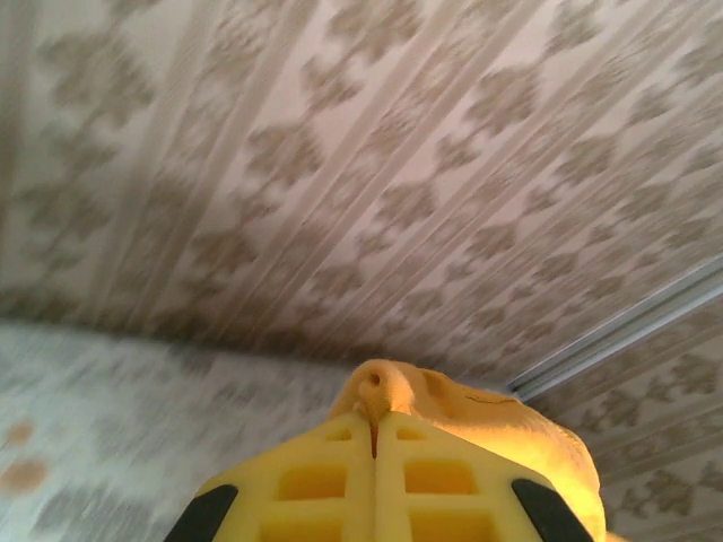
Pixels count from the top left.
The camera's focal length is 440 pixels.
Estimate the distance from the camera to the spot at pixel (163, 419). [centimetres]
The scene depth at the spot at pixel (163, 419) is 47.1 cm.

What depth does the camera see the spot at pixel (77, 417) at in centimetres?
Along the camera's viewing axis, the spot at pixel (77, 417) is 42.5 cm out.

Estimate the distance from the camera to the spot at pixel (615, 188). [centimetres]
The spot at pixel (615, 188) has a depth from the camera of 50.3 cm.

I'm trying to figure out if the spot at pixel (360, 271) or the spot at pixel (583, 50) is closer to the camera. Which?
Between the spot at pixel (360, 271) and the spot at pixel (583, 50), the one that comes first in depth is the spot at pixel (583, 50).

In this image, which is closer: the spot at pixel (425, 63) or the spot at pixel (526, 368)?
Between the spot at pixel (425, 63) and the spot at pixel (526, 368), the lens is nearest to the spot at pixel (425, 63).

